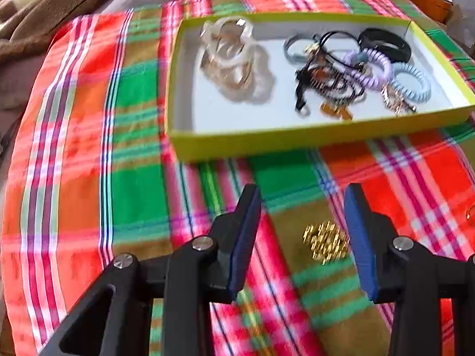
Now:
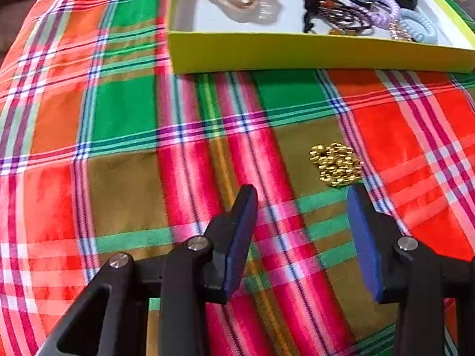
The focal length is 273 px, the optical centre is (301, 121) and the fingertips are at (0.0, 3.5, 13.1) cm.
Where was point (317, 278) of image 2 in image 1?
[310, 337]
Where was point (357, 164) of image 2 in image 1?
[344, 241]
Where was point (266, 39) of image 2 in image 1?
[260, 134]
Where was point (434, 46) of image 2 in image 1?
[424, 112]
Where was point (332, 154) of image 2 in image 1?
[323, 233]
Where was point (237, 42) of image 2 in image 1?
[233, 138]
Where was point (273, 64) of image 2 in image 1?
[268, 149]
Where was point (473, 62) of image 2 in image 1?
[468, 112]
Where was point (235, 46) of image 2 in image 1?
[232, 140]
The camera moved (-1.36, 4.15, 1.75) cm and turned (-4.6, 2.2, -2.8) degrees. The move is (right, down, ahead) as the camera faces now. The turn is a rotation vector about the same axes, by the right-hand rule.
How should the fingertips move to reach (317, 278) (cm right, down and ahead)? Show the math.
Match in image 1: (310, 337)
Lens distortion: too large to triangulate
Depth ~ 11.5 cm
Right of the camera ~ 0.8 cm
Down from the camera ~ 7.5 cm
Offset = (right, down, depth) - fingertips = (0.8, 7.5, 11.5) - (0.0, 3.5, 13.1) = (0.8, 4.0, -1.6) cm
Between the fingers? no
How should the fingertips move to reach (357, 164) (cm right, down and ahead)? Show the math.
Match in image 1: (344, 241)
Lens distortion: too large to triangulate
Depth ~ 15.5 cm
Right of the camera = (x - centre x) * depth / focal length = (357 - 301) * 15.5 / 273 = 3.2 cm
Down from the camera = (y - centre y) * depth / focal length = (164 - 121) * 15.5 / 273 = 2.4 cm
Offset = (right, down, depth) - fingertips = (3.2, 2.4, 15.5) - (0.0, 3.5, 13.1) = (3.2, -1.1, 2.4) cm
Between the fingers? no
